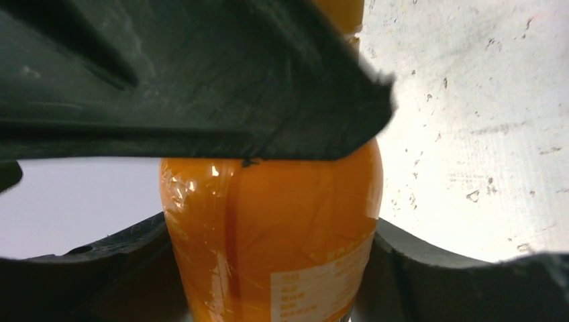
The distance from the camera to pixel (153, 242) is 0.084m.
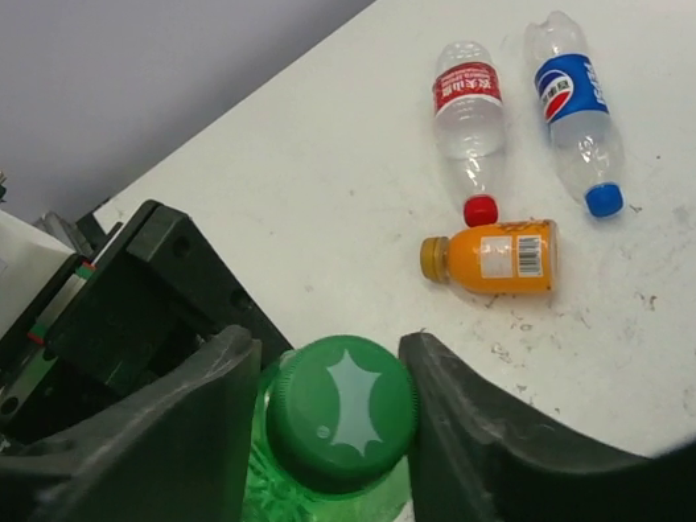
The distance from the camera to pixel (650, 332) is 0.486m.
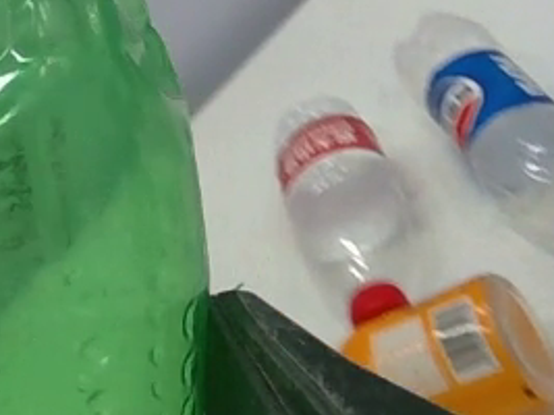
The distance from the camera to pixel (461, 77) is 0.590m.
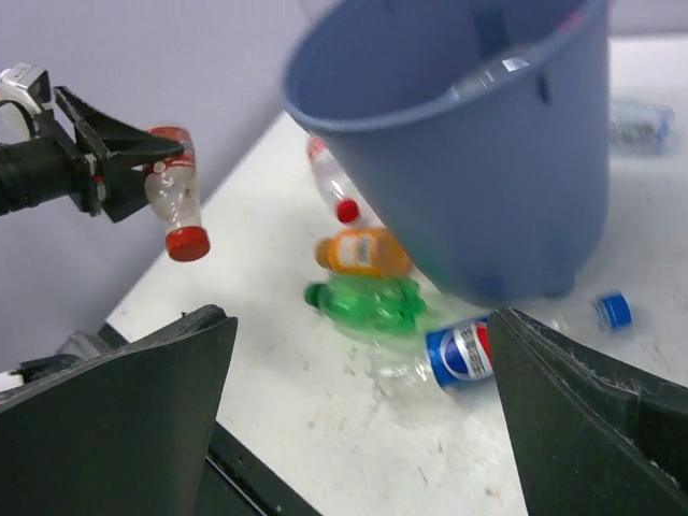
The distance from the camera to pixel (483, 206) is 0.323m.
